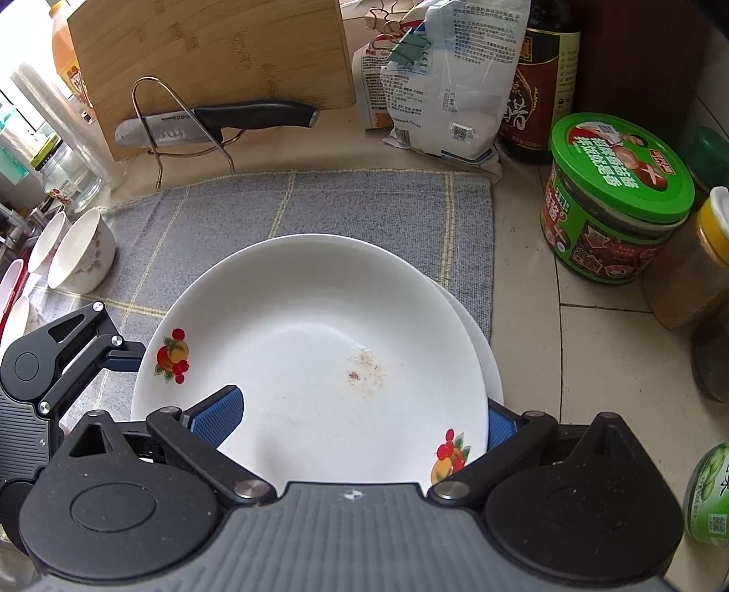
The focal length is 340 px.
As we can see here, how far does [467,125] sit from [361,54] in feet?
0.407

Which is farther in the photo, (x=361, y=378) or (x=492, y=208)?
(x=492, y=208)

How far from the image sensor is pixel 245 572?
0.120 ft

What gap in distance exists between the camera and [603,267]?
0.172 m

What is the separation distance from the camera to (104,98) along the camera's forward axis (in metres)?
0.276

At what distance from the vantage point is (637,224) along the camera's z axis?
5.05 inches

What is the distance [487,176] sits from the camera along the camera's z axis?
9.67 inches

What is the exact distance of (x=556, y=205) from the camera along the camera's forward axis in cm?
18.0

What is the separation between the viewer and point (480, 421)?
0.105 metres

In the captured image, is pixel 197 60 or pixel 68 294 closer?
pixel 197 60

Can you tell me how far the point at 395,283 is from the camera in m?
0.141

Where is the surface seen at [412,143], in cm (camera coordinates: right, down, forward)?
(5.2, -14.9, 26.9)

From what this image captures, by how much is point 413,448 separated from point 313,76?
28.5cm

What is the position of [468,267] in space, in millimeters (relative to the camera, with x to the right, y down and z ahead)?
(77, -30, 218)

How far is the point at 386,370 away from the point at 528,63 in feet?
0.726

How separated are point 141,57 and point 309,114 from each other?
0.737 ft

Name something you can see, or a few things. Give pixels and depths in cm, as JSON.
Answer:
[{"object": "jar", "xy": [615, 201], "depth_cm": 12.8}, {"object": "grey mat", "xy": [319, 205], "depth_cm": 27.7}]

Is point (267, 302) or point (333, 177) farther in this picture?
point (333, 177)
